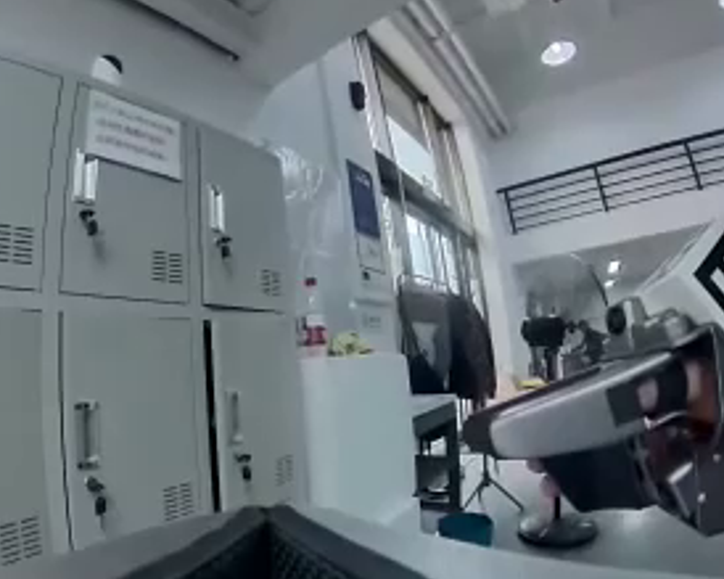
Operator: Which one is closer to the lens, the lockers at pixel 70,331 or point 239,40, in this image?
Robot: The lockers at pixel 70,331
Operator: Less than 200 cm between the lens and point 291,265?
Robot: Yep
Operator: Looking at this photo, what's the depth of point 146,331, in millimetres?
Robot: Approximately 642 mm
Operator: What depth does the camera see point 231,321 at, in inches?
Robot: Approximately 31.6 in
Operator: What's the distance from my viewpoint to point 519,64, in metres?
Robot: Approximately 5.902 m
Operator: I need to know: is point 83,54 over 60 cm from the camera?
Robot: Yep
